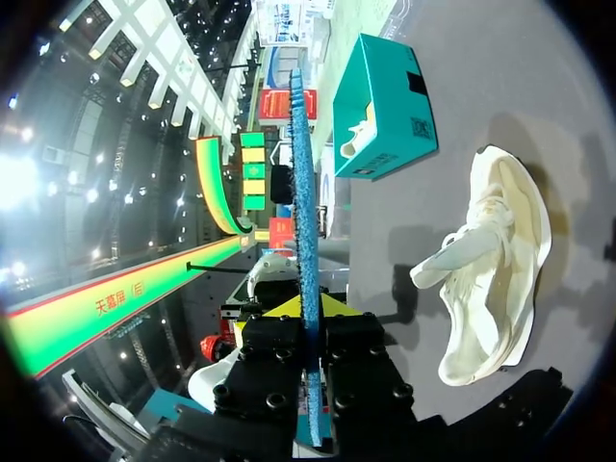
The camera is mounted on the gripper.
the point at 205,326 depth estimate (centimeters): 626.0
camera-to-point at 323,129 distance (centimeters): 561.1
the point at 360,100 depth beyond the point at 428,269 (centimeters): 46.8
camera range to the point at 374,146 (centimeters): 36.6
the point at 378,207 camera distance (centimeters): 63.8
depth to the point at 185,308 (centimeters): 606.2
